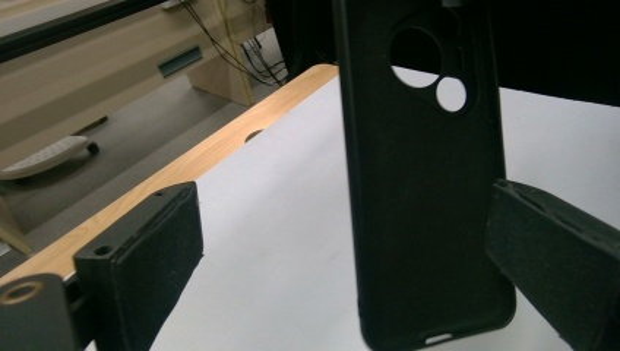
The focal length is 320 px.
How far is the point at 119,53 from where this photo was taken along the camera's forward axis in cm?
120.7

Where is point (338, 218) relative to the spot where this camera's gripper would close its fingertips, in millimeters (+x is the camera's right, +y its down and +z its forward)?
(19, 38, 220)

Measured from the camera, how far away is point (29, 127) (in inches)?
43.00

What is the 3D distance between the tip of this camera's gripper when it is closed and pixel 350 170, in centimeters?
2.7

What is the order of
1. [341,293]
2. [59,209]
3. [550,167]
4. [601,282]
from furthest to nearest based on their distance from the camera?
[59,209] > [550,167] > [341,293] > [601,282]

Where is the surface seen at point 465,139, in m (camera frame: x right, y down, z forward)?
(0.076, -0.017, 0.154)

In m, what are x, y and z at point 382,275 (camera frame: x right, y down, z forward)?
(0.032, 0.044, 0.140)

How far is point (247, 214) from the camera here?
0.357 meters

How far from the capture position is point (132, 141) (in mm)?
1692

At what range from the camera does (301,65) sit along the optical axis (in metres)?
1.508

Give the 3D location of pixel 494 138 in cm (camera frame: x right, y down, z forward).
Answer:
(9.1, -1.8, 15.7)

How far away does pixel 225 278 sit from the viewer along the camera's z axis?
0.992 feet

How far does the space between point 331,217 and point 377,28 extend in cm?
22.4

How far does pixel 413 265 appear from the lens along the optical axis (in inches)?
5.71

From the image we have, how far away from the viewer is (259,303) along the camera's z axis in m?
0.279

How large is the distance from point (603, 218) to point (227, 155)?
0.441m

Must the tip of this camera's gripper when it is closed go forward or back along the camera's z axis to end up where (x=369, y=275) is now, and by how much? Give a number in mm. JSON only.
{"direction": "forward", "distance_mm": 24}

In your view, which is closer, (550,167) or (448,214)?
(448,214)

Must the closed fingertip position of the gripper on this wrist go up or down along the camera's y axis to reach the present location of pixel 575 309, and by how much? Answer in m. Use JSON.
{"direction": "down", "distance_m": 0.021}

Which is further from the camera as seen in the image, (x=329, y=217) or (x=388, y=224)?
(x=329, y=217)

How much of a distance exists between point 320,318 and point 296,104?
379 millimetres

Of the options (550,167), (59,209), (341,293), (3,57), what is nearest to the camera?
(341,293)

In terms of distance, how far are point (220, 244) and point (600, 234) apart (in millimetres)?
316

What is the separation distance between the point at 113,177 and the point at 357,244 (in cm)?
165.3

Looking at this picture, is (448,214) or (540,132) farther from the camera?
(540,132)

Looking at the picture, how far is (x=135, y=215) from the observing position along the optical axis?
7.4 centimetres

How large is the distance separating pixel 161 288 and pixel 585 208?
0.366m
